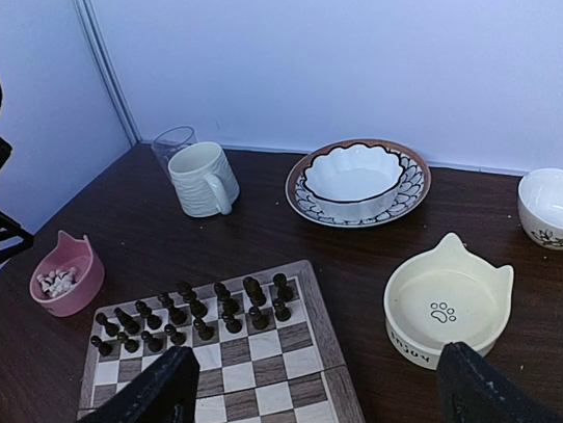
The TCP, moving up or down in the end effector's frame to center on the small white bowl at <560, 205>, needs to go 9.9 cm down.
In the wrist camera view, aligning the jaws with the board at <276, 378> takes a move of 3.5 cm to the left and 19.4 cm down.
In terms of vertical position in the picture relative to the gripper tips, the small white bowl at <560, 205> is further up.
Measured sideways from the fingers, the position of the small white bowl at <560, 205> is 32.3 cm to the right.
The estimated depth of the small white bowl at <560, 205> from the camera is 38.4 cm.
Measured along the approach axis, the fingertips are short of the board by 12.5 cm.
